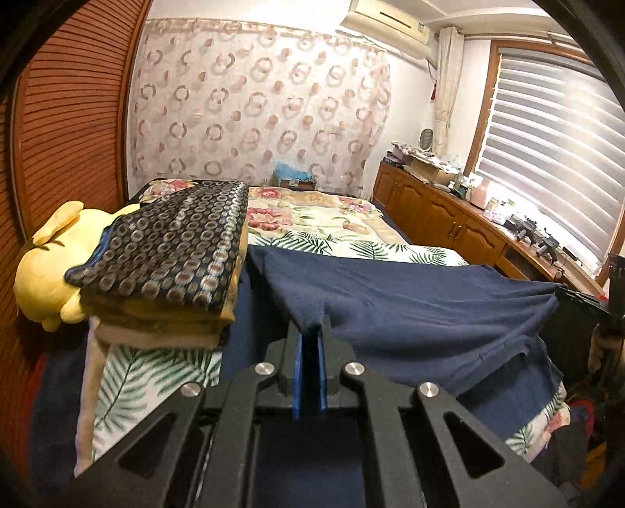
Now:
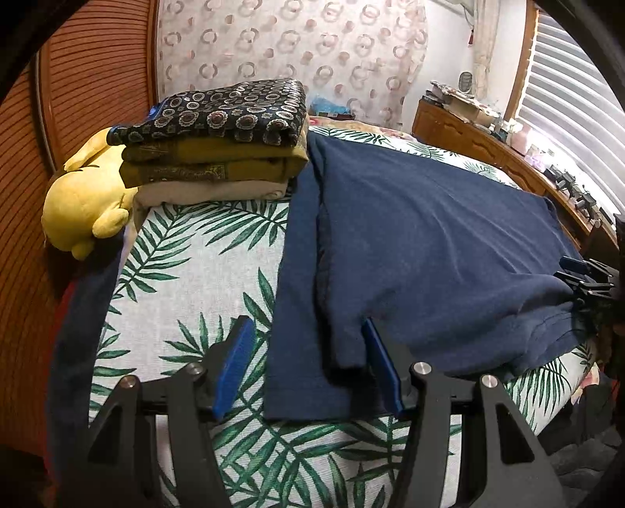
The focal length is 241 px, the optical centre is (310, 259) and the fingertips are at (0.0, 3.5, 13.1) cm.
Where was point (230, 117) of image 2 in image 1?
[161, 289]
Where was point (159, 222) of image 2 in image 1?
[119, 364]
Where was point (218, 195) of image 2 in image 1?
[163, 344]
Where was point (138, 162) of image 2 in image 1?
[93, 305]
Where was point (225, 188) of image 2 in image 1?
[169, 339]
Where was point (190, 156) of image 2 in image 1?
[135, 314]
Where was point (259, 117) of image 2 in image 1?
[185, 290]
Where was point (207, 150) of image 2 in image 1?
[147, 311]
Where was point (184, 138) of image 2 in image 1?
[127, 301]
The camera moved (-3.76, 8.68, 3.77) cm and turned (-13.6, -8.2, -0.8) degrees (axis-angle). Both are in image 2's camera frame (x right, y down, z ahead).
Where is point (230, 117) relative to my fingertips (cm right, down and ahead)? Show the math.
In image 1: (161, 289)
Lens distortion: too large to triangulate
Depth by eye ≈ 15.0 cm
Right of the camera ≈ -6.0 cm
Down from the camera ≈ -10.7 cm
Offset = (right, down, depth) - fingertips = (-6.0, -10.7, 15.0) - (0.0, 3.5, 13.1) = (-6.0, -14.2, 1.9) cm
Would the fingertips close on that exact spot? no
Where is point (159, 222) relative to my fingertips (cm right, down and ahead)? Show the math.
In image 1: (119, 364)
Lens distortion: too large to triangulate
Depth by eye ≈ 16.9 cm
Right of the camera ≈ -12.4 cm
Down from the camera ≈ -3.1 cm
Offset = (right, down, depth) - fingertips = (-12.4, -3.1, 16.9) - (0.0, 3.5, 13.1) = (-12.4, -6.6, 3.8) cm
Would the fingertips close on that exact spot? no
